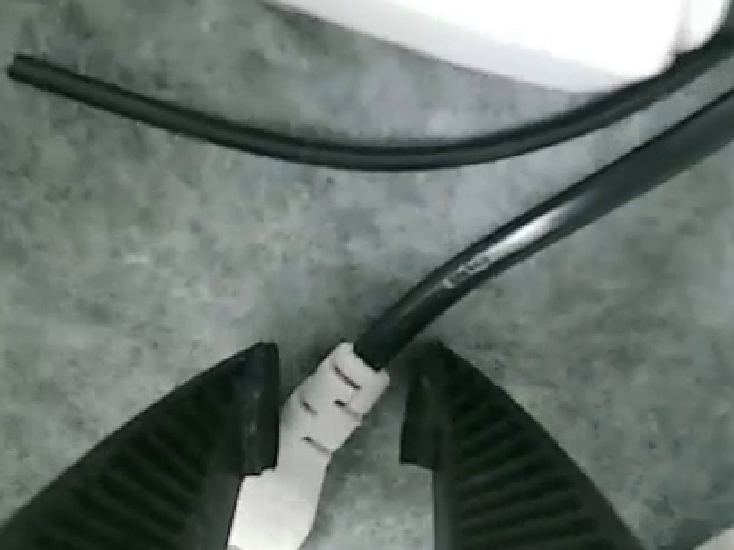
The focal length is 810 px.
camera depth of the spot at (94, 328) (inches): 5.0
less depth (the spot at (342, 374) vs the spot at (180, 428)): spot at (180, 428)
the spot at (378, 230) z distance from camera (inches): 4.9
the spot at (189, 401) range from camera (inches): 4.4
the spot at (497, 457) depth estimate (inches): 4.1
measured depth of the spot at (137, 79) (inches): 4.5
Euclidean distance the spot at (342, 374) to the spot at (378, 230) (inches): 0.9
